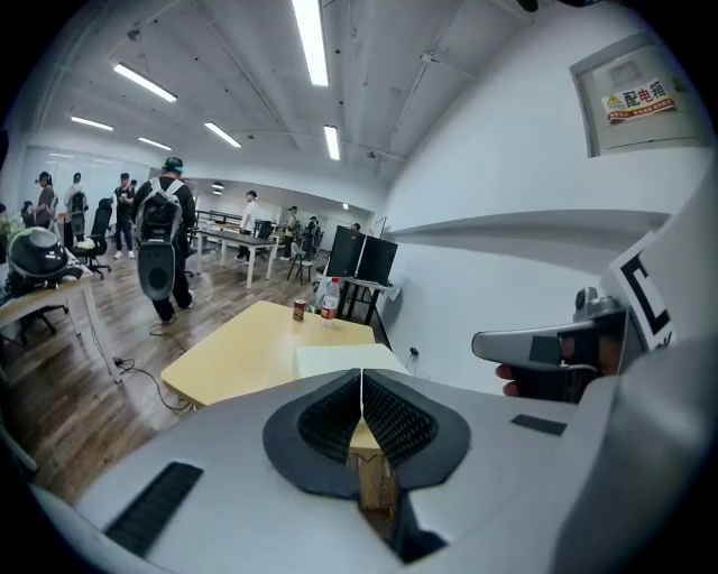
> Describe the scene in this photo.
A wide, fisheye view shows a large white-walled room with a wooden floor, several tables and a number of people standing around, at least one of them wearing a backpack-like device. In the foreground are the dark jaws of a grey gripper, with a pale yellow table just beyond them. Two dark screens stand near the wall on the right.
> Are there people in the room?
Yes, several people are standing in the room.
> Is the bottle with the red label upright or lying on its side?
Upright
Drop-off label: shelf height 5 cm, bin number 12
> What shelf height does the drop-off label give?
The label gives a shelf height of 5 cm.
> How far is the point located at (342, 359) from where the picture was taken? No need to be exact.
0.5 m
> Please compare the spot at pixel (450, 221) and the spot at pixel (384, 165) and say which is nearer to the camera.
the spot at pixel (450, 221)
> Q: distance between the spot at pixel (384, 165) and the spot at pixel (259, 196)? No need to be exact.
3.7 m
